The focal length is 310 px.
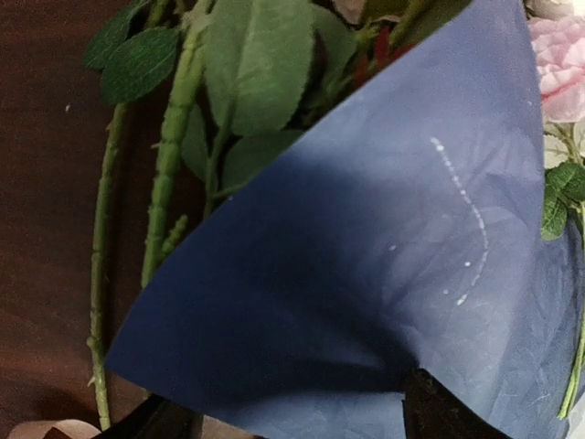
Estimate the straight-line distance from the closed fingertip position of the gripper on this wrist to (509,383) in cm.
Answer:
17.9

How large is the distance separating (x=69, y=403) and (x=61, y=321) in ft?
0.14

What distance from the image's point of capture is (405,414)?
0.297 feet

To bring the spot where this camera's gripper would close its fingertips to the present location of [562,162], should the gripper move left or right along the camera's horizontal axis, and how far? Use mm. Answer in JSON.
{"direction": "right", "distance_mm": 146}

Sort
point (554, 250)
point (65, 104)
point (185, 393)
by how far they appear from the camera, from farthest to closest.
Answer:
point (554, 250) > point (65, 104) > point (185, 393)

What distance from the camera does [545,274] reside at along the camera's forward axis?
17.2 cm

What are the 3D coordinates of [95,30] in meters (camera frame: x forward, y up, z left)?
(0.088, 0.081, 0.084)

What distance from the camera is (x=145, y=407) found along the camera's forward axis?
0.06 m

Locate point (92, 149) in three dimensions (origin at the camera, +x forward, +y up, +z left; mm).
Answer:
(95, 30, 78)

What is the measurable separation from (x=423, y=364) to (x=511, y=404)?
17.7 cm

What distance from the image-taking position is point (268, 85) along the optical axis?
0.237 ft

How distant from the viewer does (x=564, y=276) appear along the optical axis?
18.2 centimetres

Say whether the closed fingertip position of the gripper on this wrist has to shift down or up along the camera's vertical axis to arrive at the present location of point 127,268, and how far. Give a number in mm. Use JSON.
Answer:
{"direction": "up", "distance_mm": 38}

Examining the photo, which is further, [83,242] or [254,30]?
[83,242]

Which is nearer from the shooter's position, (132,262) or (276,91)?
(276,91)

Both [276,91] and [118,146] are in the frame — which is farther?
[118,146]

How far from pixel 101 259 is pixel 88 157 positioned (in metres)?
0.04

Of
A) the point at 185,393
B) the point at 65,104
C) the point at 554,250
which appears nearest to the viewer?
the point at 185,393

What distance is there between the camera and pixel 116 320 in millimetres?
103

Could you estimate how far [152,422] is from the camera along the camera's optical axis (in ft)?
0.20

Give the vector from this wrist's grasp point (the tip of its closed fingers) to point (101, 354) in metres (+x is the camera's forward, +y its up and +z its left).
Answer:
(0.007, 0.002, 0.082)

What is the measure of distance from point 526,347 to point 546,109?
168 mm

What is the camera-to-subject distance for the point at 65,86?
8.8cm

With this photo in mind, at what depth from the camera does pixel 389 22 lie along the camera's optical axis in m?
0.09

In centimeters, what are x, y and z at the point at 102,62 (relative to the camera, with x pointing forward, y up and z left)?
(9.0, 6.4, 7.6)

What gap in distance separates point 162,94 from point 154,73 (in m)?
0.02

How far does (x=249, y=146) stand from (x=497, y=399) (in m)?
0.23
